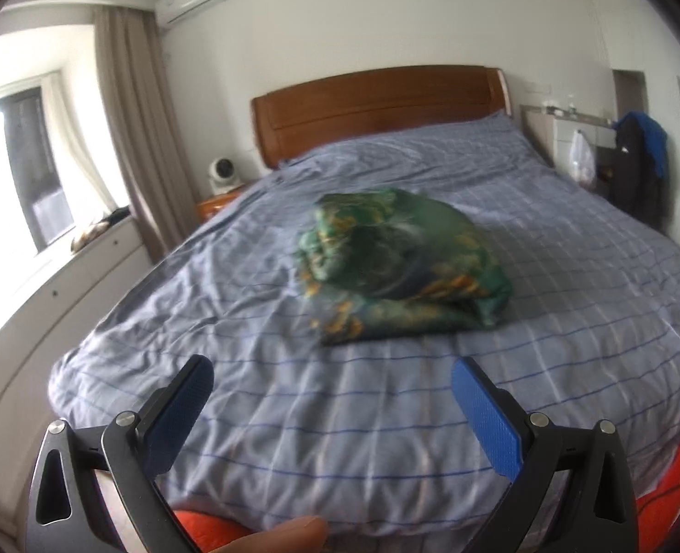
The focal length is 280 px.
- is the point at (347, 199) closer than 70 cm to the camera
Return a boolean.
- True
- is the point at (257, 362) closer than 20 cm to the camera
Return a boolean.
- False
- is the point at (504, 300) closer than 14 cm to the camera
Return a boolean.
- False
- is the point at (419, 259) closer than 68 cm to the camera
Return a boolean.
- True
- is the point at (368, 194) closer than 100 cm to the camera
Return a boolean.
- True
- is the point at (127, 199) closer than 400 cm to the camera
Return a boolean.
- True
